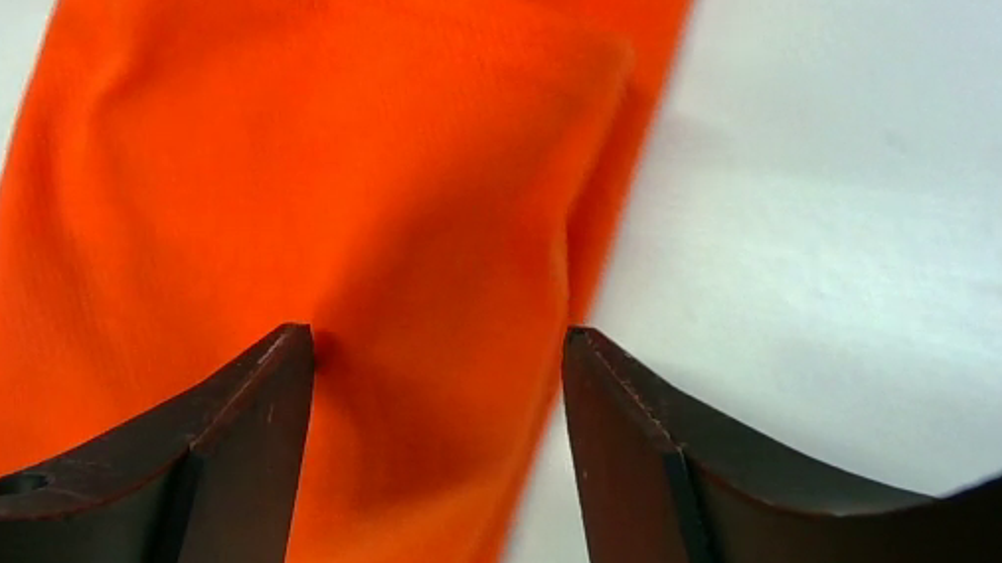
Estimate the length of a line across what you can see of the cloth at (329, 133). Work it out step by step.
Real size ≈ 13.0 cm
Edge pixels: (51, 22), (608, 246)
Apparent size = √((608 - 51)² + (246 - 22)²) = 600 px
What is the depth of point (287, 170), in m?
0.151
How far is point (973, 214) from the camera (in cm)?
17.1
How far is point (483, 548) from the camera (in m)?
0.189
